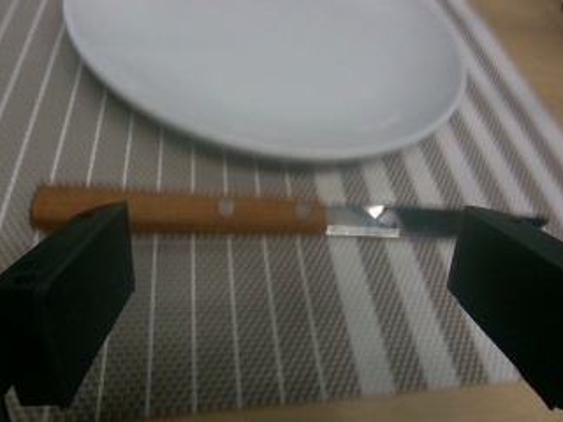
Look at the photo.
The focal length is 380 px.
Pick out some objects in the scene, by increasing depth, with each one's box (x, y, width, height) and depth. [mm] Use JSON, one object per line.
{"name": "knife with wooden handle", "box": [30, 185, 433, 52], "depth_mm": 122}
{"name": "white plate", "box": [63, 0, 403, 160], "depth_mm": 194}

